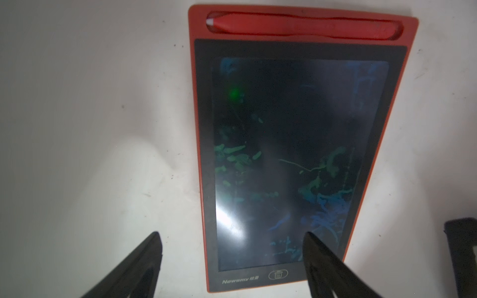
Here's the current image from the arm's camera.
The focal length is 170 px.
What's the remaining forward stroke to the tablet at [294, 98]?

4.0cm

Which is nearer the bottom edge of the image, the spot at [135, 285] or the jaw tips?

The spot at [135, 285]

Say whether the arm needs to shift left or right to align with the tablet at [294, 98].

Right

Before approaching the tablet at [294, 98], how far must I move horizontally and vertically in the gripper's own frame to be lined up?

Right 3.6cm, up 6.7cm

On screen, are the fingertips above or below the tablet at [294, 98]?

Below

